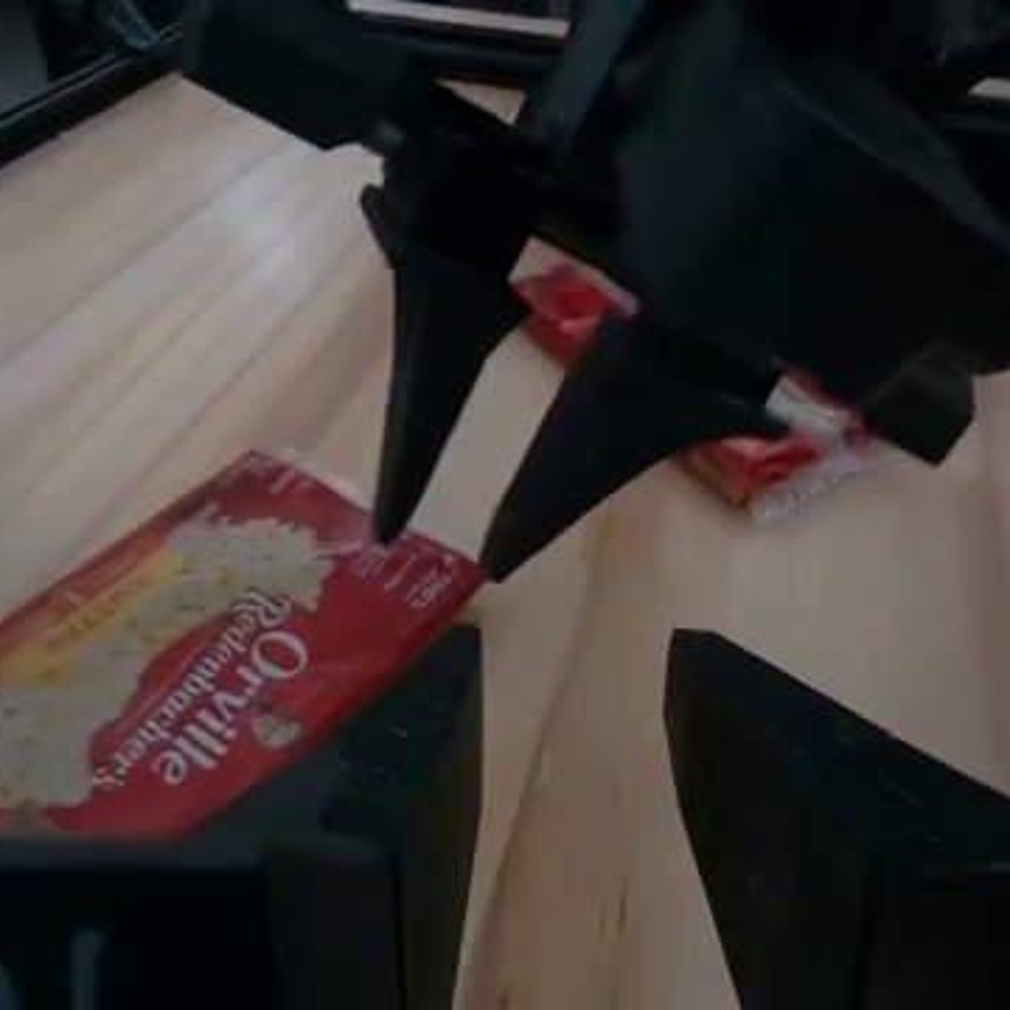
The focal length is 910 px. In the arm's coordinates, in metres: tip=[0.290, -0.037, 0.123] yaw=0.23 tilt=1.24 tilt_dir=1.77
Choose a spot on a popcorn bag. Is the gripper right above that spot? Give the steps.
Popcorn bag: at (164, 677)
Going straight down, the gripper lands: below the picture
Gap right in the picture ≈ -0.089 m
Gap up in the picture ≈ 0.084 m
Picture right, in the arm's axes = (cos(yaw), sin(yaw)) = (cos(0.23), sin(0.23)) = (0.974, 0.228)
Picture up, in the arm's axes = (-sin(yaw), cos(yaw)) = (-0.228, 0.974)
Move = gap right * picture right + gap up * picture up = -0.089 * (0.974, 0.228) + 0.084 * (-0.228, 0.974) = (-0.106, 0.062) m
Goal = tip + move = (0.290, -0.037) + (-0.106, 0.062) = (0.184, 0.025) m
Distance to move = sqrt((-0.106)^2 + 0.062^2) = 0.123 m
Lined up (within 0.02 m)? 0.123 >= 0.02, so no
